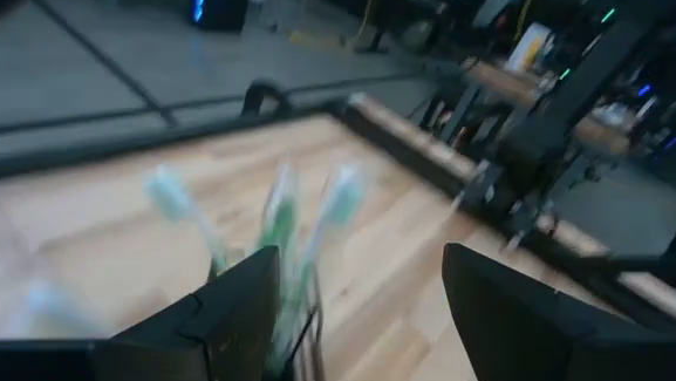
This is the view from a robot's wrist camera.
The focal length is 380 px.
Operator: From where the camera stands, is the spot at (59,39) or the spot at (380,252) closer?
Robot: spot at (380,252)
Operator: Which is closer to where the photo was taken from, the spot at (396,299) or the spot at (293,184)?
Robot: spot at (396,299)
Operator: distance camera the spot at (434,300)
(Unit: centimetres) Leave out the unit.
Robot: 44.3
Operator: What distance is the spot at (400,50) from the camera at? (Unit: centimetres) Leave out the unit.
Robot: 487.1
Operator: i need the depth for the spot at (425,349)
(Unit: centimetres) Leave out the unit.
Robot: 38.3
